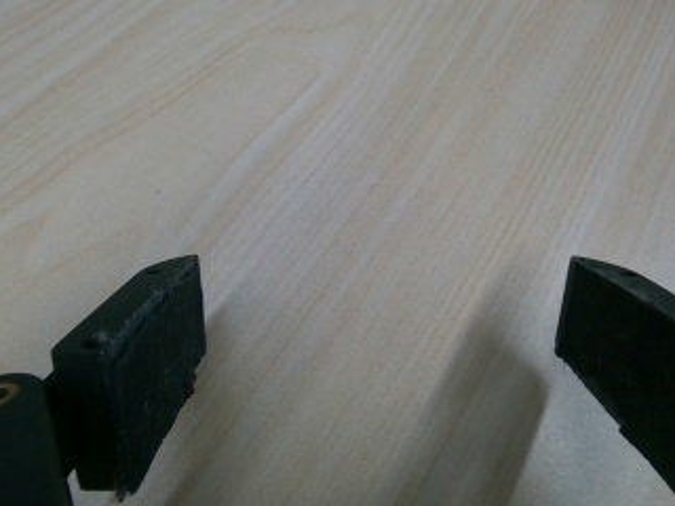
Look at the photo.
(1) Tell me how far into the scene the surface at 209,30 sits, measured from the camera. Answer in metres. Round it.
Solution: Approx. 0.15 m
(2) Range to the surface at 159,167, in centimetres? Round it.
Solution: Approx. 13 cm
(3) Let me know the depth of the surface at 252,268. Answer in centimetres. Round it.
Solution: Approx. 12 cm
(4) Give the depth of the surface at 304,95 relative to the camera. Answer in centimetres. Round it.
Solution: Approx. 14 cm
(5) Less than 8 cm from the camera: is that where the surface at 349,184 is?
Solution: No
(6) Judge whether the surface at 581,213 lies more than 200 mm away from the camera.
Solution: No
